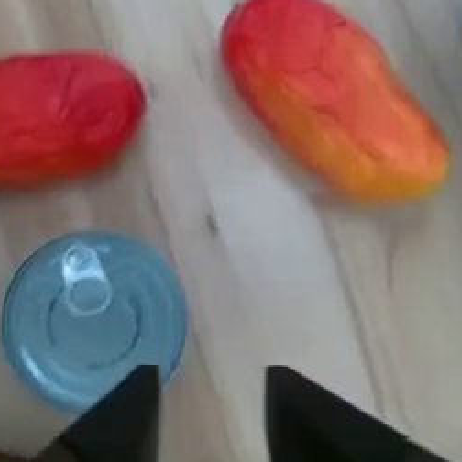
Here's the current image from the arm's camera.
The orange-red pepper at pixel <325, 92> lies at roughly 9.9in from the camera.
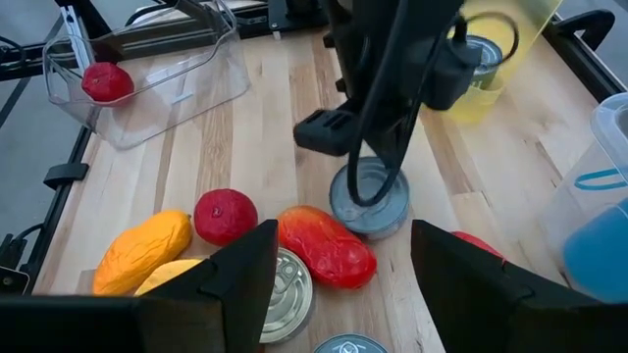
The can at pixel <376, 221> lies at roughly 12.9in from the camera.
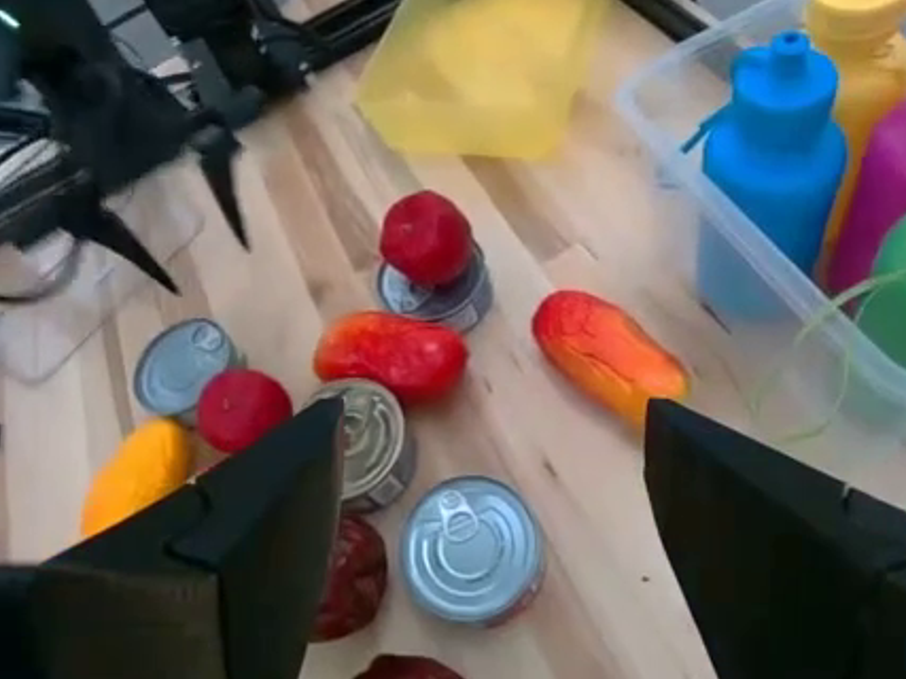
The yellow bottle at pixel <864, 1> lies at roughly 13.8in from the camera.
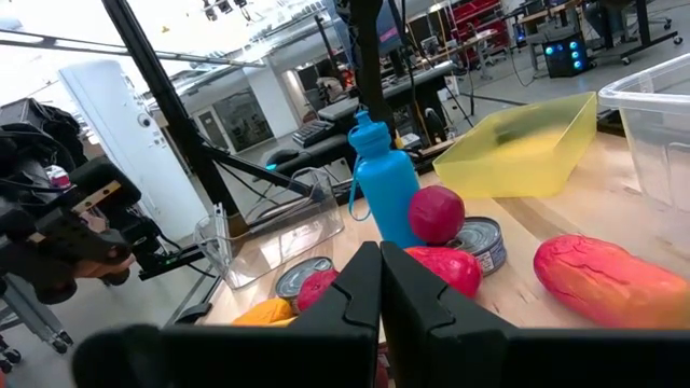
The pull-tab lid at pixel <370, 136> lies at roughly 16.9in from the camera.
